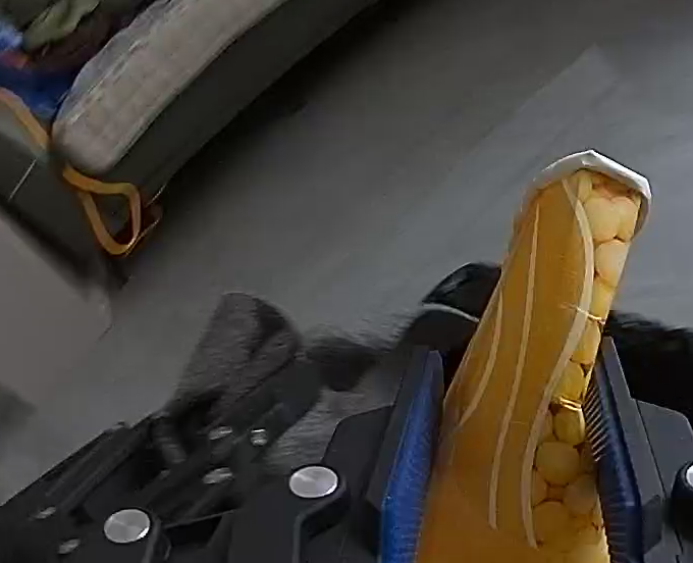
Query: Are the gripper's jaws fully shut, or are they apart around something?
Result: Apart, around something
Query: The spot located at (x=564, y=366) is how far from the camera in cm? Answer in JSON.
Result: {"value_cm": 10.3}
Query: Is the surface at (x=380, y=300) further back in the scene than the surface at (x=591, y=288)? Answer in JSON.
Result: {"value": true}
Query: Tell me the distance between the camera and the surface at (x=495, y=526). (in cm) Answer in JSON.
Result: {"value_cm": 9.8}
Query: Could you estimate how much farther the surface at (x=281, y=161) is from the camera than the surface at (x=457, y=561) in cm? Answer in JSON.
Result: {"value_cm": 141.2}
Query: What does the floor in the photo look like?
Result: It is a plain, smooth grey floor.
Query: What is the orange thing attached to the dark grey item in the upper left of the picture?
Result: It is a loop of orange strap or cord.
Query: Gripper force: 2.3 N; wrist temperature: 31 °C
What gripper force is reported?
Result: 2.3 N
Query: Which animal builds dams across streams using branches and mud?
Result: The beaver
